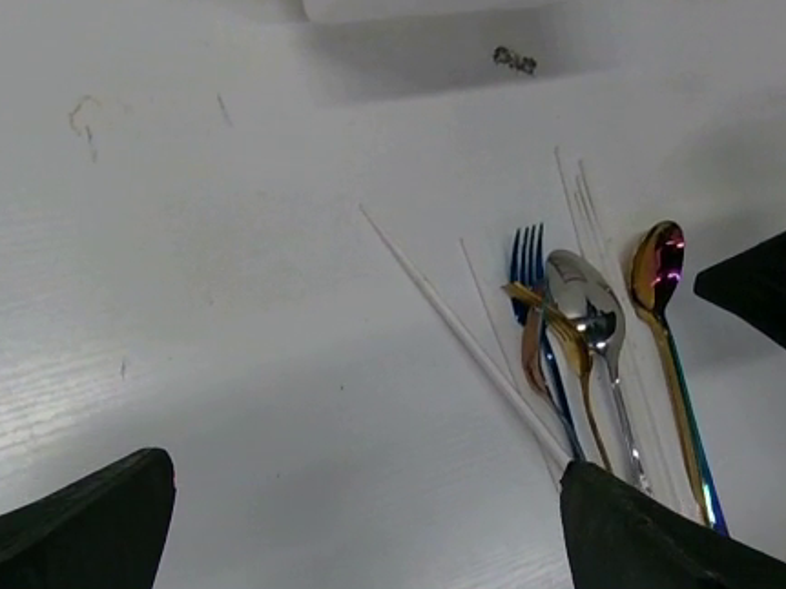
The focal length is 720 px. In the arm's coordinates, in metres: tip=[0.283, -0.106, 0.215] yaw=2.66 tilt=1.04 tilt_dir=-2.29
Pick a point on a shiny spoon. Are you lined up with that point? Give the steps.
Shiny spoon: pixel (580, 292)
Going straight down, the gripper lands at: (215, 467)
Error right in the picture ≈ 0.203 m
Error up in the picture ≈ 0.104 m
Picture right, in the arm's axes = (cos(yaw), sin(yaw)) = (cos(2.66), sin(2.66)) = (-0.886, 0.463)
Picture up, in the arm's axes = (-sin(yaw), cos(yaw)) = (-0.463, -0.886)
Move = error right · picture right + error up · picture up = 0.203 · (-0.886, 0.463) + 0.104 · (-0.463, -0.886) = (-0.228, 0.002) m
Goal = tip + move = (0.283, -0.106) + (-0.228, 0.002) = (0.055, -0.104) m
Length of the move = √((-0.228)² + 0.002²) = 0.228 m
Lined up (within 0.02 m)? 0.228 ≥ 0.02, so no
